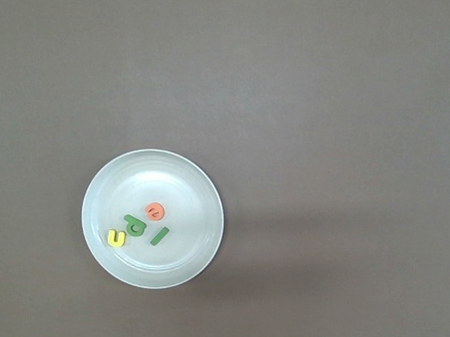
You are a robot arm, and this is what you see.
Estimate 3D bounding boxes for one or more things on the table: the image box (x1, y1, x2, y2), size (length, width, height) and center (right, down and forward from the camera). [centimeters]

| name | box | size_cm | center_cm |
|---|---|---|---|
| white plate | [82, 150, 224, 289] | [19.5, 19.3, 2.0] | [-10.2, 7.3, 55.0] |

